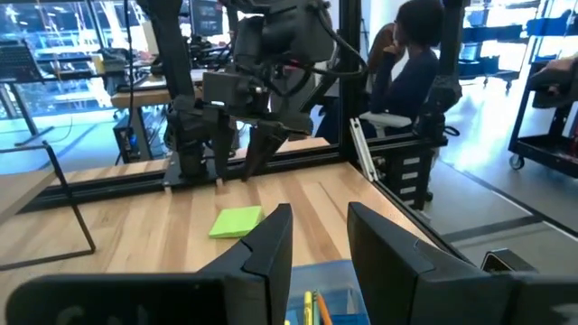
**Question:** What would it take, sideways and vertically, for the arm to point at the orange pencil? Use cm.
**Answer:** 2.5 centimeters right, 21.3 centimeters down

**Question:** How far in front of the tool tip does the orange pencil sit along the tool axis, ignoring sideways offset? Use cm.
**Answer:** 15.8 centimeters

